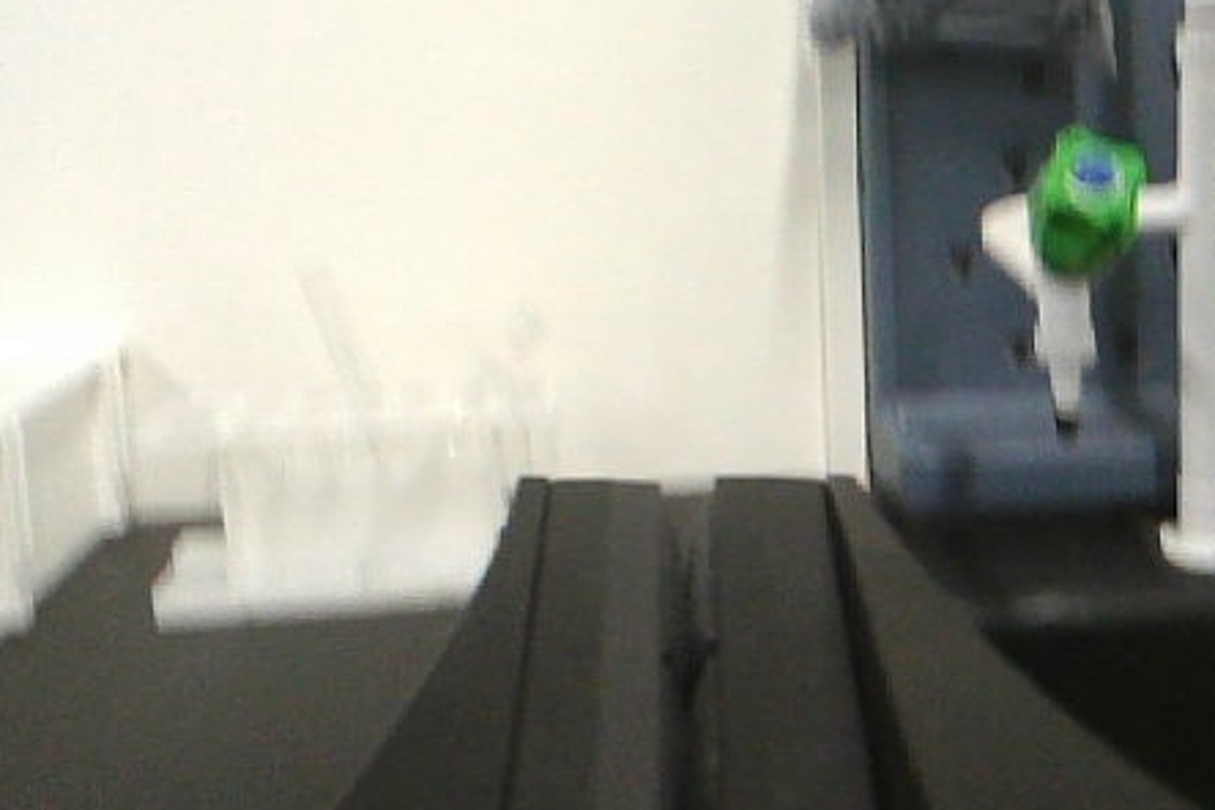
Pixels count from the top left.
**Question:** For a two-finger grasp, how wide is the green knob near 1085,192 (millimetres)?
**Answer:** approximately 40 mm

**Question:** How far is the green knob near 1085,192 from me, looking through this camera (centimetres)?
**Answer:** approximately 51.2 cm

